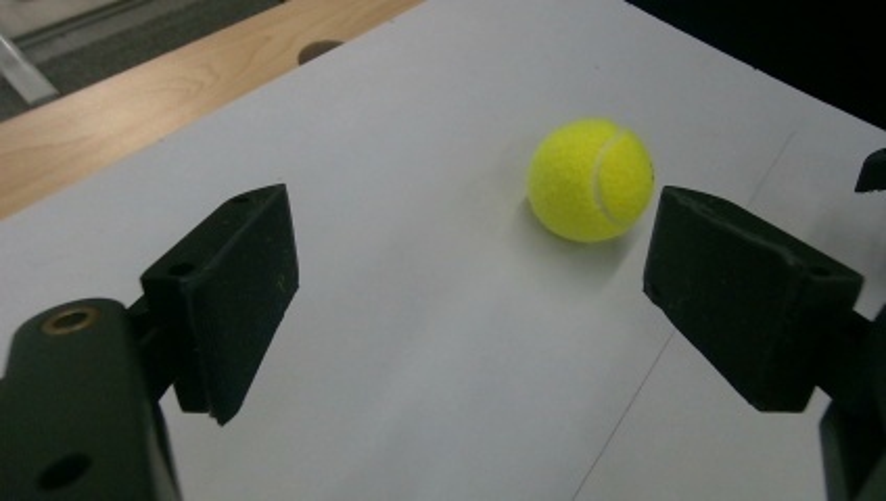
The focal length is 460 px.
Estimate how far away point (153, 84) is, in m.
0.332
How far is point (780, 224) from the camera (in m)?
0.298
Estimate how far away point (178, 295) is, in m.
0.068
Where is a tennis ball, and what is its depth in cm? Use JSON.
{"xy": [592, 174], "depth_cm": 22.2}
